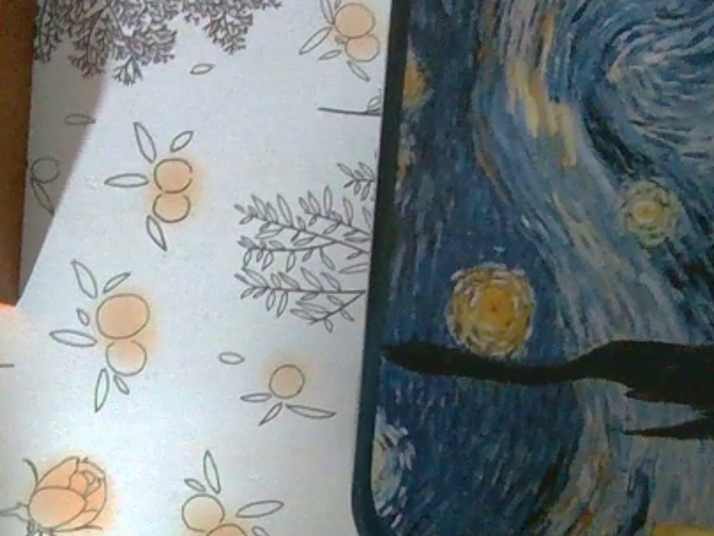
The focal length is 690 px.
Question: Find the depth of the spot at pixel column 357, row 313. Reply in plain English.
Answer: In this image, the depth of the spot at pixel column 357, row 313 is roughly 171 millimetres.

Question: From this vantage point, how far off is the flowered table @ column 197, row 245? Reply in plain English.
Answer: The flowered table @ column 197, row 245 has a depth from the camera of 173 millimetres.

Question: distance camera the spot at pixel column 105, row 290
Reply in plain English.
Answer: The z-distance from the camera to the spot at pixel column 105, row 290 is 171 millimetres.

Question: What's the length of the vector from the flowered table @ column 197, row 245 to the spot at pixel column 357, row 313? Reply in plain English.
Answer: A straight line from the flowered table @ column 197, row 245 to the spot at pixel column 357, row 313 would be 43 millimetres long.

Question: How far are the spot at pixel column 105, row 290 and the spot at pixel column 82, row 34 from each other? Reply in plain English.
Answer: The direct distance between the spot at pixel column 105, row 290 and the spot at pixel column 82, row 34 works out to 67 millimetres.

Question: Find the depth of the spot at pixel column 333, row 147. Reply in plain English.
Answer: In this image, the depth of the spot at pixel column 333, row 147 is roughly 178 millimetres.

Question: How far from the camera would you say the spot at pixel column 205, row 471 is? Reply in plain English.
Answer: The camera sees the spot at pixel column 205, row 471 at a depth of 164 millimetres.

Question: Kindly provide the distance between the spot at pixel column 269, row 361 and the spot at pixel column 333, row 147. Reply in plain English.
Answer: The Euclidean distance from the spot at pixel column 269, row 361 to the spot at pixel column 333, row 147 measures 56 millimetres.

